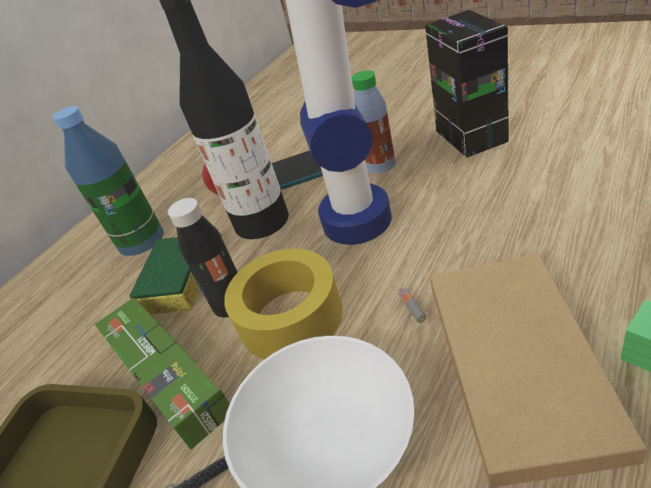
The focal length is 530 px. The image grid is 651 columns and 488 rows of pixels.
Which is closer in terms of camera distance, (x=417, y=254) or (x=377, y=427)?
(x=377, y=427)

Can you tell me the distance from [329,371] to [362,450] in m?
0.07

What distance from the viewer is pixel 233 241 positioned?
69.2cm

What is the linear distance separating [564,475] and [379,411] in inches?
5.67

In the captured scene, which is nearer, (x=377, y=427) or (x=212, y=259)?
(x=377, y=427)

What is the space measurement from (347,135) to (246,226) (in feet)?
0.65

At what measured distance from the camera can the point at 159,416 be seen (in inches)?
19.99

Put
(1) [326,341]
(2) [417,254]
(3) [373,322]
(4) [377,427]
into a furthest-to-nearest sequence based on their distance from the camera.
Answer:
(2) [417,254]
(3) [373,322]
(1) [326,341]
(4) [377,427]

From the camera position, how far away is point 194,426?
46.3 centimetres

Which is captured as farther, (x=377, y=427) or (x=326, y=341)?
(x=326, y=341)

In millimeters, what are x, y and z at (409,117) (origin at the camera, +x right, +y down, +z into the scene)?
(132, -199, 833)

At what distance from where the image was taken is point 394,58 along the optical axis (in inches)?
40.20

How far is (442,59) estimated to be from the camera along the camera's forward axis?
67.3cm

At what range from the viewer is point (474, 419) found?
0.41 metres

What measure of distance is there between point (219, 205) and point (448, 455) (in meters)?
0.48

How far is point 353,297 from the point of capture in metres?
0.57

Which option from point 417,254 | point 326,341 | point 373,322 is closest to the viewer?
point 326,341

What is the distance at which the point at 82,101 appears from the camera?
85.6cm

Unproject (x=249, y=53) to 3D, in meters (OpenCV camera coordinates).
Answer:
(-0.168, -0.422, 1.173)

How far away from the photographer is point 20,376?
59.4cm

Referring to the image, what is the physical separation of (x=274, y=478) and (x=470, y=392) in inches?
6.72

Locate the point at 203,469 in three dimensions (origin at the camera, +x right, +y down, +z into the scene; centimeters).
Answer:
(-10.2, 18.8, 44.1)

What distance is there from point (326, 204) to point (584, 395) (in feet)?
1.16
